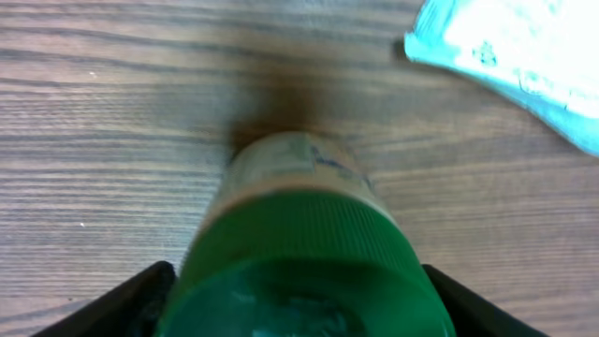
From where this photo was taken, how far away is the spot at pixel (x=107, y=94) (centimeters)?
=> 12.2 centimeters.
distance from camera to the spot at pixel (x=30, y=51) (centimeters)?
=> 11.5 centimeters.
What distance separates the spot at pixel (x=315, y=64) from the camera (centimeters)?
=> 12.1 centimeters.
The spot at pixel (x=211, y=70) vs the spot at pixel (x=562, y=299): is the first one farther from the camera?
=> No.
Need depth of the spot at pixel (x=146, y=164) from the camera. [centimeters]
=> 13.3 centimeters.
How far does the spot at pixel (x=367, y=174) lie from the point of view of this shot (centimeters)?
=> 13.9 centimeters.
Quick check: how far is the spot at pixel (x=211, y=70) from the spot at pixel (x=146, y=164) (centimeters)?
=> 5.1 centimeters.
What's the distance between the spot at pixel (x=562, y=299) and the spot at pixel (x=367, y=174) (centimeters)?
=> 14.1 centimeters.
